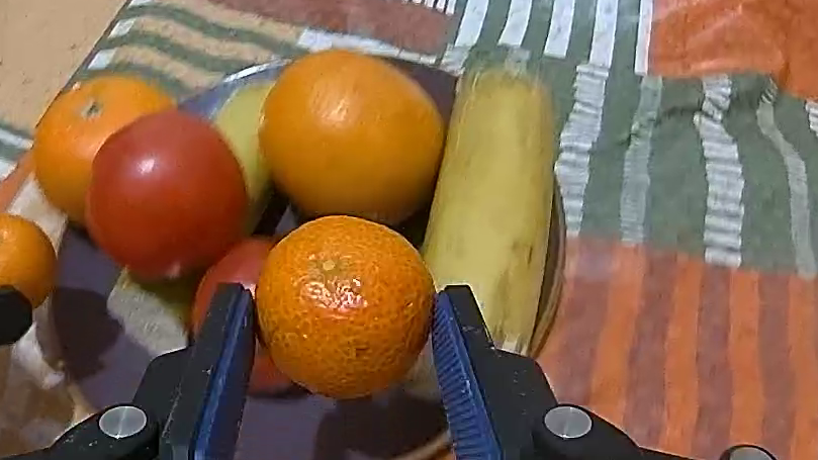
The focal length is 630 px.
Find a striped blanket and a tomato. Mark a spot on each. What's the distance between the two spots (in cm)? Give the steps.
Striped blanket: at (791, 266), depth: about 18.6 cm
Tomato: at (167, 201), depth: about 17.1 cm
Gap in the image plane: about 21.9 cm
Depth gap = 18.6 - 17.1 = 1.5 cm
Distance = sqrt(gap in the image plane^2 + depth gap^2) = sqrt(21.9^2 + 1.5^2) = 22.0 cm
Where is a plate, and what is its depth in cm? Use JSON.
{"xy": [302, 444], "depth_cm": 17.4}
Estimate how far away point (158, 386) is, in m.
0.09
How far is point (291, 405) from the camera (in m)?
0.19
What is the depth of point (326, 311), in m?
0.12
